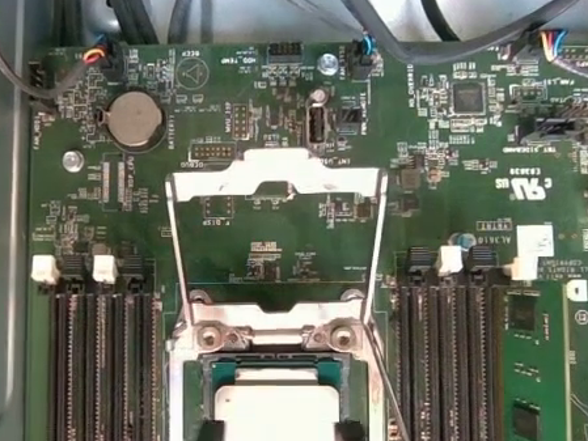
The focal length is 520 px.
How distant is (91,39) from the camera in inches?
8.26

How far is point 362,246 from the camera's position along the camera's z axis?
19.0cm

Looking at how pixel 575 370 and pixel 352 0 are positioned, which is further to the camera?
pixel 575 370

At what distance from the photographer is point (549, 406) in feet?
0.527

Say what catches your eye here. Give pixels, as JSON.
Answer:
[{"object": "cpu cover", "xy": [274, 166]}, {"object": "thin wire lever", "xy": [396, 399]}]

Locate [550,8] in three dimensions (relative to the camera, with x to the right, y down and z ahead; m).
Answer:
(0.089, -0.074, 0.191)

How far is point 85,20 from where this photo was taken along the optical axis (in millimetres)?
209

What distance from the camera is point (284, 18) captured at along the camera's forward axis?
21.1cm

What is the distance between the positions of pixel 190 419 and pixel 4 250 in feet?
0.288

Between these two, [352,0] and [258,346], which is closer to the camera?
[352,0]

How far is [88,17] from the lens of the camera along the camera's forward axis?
21.0cm

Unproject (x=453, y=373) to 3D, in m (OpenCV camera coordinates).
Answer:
(0.056, 0.054, 0.184)

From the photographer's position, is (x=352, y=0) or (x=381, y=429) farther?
(x=381, y=429)

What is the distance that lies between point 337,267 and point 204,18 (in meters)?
0.114

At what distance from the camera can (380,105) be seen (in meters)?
0.197

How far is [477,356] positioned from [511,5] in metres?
0.140

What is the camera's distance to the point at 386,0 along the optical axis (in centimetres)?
21.4

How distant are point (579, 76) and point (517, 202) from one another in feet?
0.175
